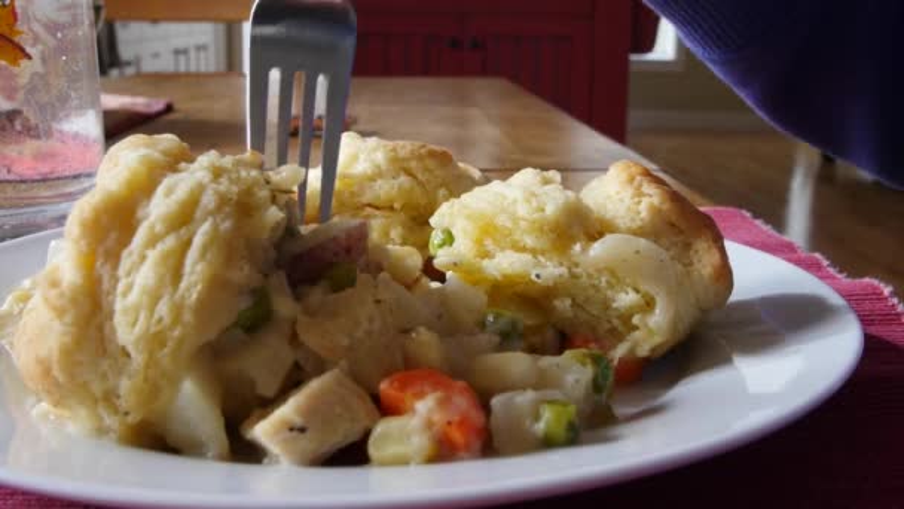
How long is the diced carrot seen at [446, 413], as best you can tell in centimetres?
2.6
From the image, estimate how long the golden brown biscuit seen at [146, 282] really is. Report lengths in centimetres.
7.1
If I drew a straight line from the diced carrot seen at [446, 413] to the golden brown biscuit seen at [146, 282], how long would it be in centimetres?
7.5
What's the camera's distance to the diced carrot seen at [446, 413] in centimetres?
37.8
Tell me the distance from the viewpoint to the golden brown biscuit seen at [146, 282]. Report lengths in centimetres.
38.0
